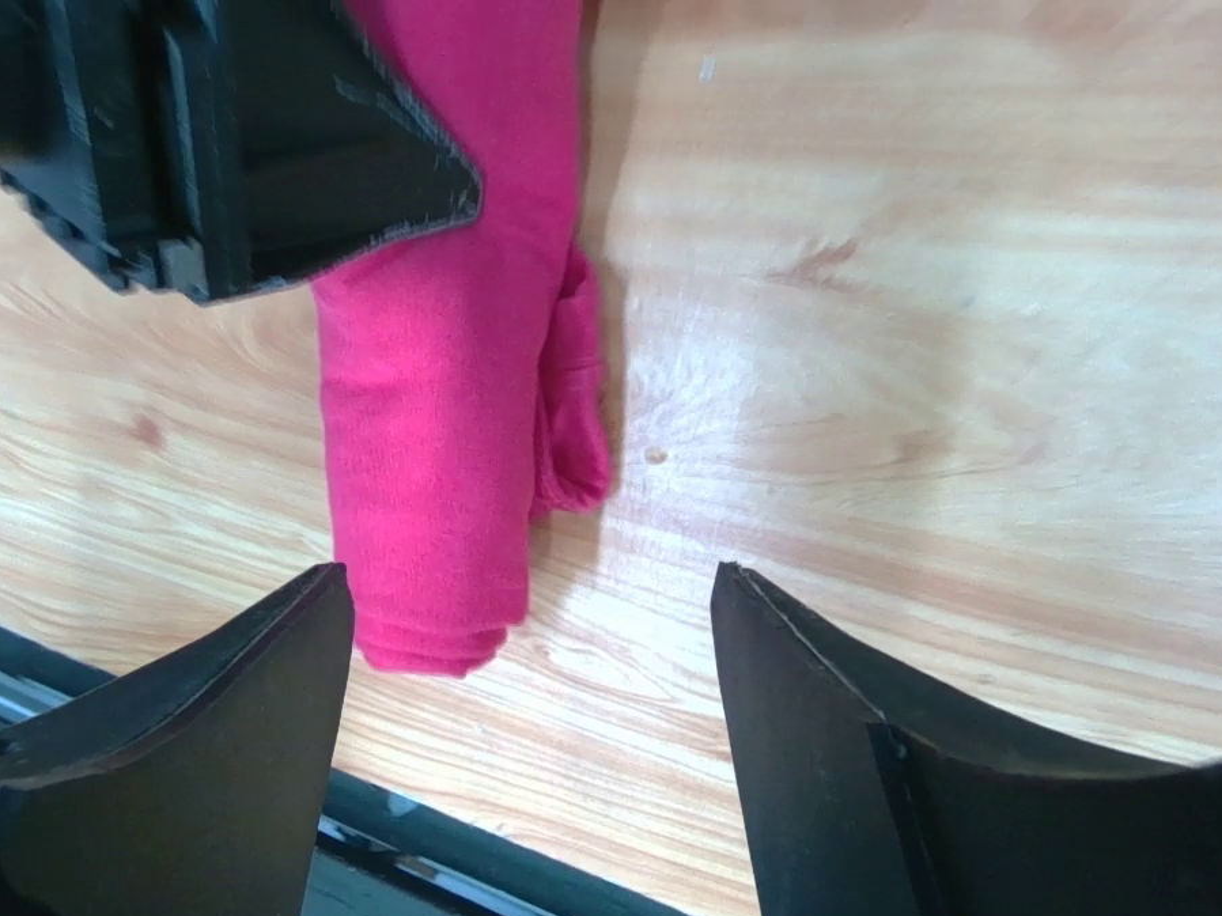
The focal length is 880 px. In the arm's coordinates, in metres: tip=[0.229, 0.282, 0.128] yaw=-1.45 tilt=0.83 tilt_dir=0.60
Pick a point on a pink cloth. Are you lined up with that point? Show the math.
Pink cloth: pixel (461, 355)
Spot straight below the gripper: (714, 485)
Error right in the image ≈ -0.055 m
Error up in the image ≈ 0.038 m
Image right, in the arm's axes = (cos(yaw), sin(yaw)) = (cos(-1.45), sin(-1.45)) = (0.121, -0.993)
Image up, in the arm's axes = (-sin(yaw), cos(yaw)) = (0.993, 0.121)
Move = error right × image right + error up × image up = -0.055 × (0.121, -0.993) + 0.038 × (0.993, 0.121) = (0.031, 0.059) m
New position = tip + move = (0.229, 0.282) + (0.031, 0.059) = (0.260, 0.341) m
Length of the move = √(0.031² + 0.059²) = 0.067 m
Lined up (within 0.02 m)? 0.067 ≥ 0.02, so no
